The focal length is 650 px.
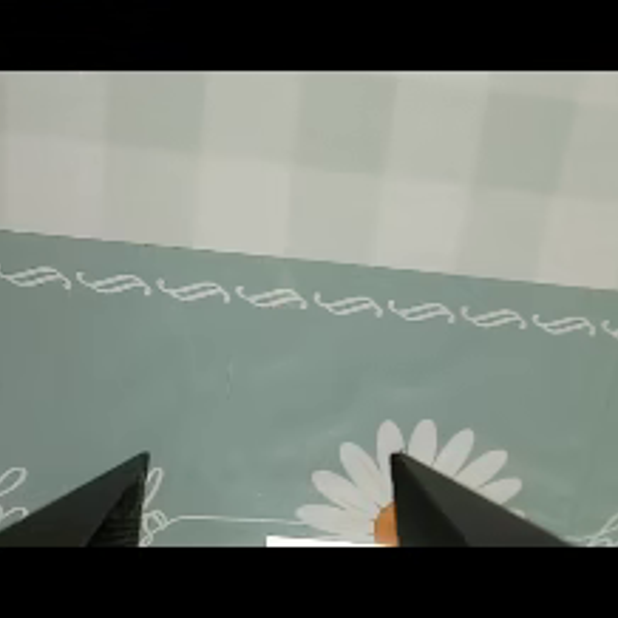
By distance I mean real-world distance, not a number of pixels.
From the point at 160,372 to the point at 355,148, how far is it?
136mm

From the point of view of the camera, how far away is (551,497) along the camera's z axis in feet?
1.144

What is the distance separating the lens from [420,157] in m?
0.297

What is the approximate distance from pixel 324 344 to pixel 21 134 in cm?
16.2

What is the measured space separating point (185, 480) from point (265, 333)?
3.36 inches

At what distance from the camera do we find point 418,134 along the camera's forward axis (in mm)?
295

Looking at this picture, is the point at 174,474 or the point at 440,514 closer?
the point at 440,514

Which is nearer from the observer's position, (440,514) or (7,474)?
(440,514)

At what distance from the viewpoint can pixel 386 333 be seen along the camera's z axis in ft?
1.032

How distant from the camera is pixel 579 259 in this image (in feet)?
1.048

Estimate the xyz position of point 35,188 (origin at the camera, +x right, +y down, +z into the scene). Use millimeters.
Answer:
(-117, -52, 274)

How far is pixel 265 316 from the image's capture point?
0.997 feet

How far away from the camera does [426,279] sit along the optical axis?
1.021 feet

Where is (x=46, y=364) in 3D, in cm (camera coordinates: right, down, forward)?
(-12.1, 2.5, 29.3)

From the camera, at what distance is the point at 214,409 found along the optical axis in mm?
311

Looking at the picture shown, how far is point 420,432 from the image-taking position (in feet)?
1.081

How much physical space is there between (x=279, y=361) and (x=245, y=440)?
0.044m

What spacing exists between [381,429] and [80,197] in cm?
18.0

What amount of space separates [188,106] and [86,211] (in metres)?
0.063

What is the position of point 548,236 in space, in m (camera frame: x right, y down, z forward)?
(0.111, -0.033, 0.314)

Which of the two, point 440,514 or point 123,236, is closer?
point 440,514
